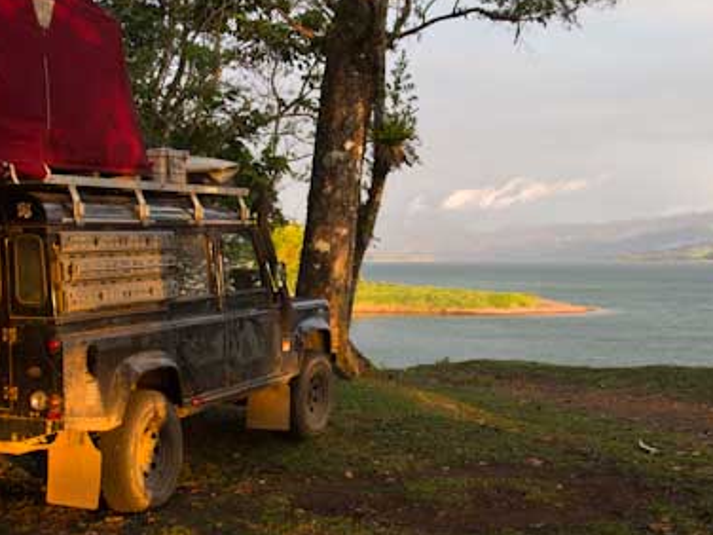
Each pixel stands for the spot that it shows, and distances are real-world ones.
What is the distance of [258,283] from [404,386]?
5.71 meters

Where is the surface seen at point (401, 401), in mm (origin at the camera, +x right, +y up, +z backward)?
(513, -1550, -11537)

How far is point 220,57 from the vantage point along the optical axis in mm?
20679

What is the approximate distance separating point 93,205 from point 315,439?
356 centimetres

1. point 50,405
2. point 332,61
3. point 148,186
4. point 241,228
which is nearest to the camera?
point 50,405

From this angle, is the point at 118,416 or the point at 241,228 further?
the point at 241,228

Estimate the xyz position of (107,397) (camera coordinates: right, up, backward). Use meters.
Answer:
(-1.54, -0.80, -6.08)

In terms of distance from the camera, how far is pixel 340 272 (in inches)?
526

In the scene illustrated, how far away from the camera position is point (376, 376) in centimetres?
1467

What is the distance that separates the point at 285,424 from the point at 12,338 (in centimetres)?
338

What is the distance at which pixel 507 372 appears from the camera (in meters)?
17.0

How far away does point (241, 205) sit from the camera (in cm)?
839

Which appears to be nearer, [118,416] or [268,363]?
[118,416]

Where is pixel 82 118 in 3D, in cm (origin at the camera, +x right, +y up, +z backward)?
(-196, 107, -699)

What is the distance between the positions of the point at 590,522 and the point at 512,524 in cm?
52

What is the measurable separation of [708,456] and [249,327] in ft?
14.8

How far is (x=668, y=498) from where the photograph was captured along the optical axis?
23.8ft

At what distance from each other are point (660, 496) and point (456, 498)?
4.98 feet

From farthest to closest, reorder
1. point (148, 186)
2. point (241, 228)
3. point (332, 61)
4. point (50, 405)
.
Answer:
point (332, 61) → point (241, 228) → point (148, 186) → point (50, 405)

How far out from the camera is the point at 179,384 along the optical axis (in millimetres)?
6878

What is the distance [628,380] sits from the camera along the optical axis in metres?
15.8

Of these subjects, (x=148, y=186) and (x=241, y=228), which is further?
(x=241, y=228)

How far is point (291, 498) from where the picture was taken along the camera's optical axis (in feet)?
23.3
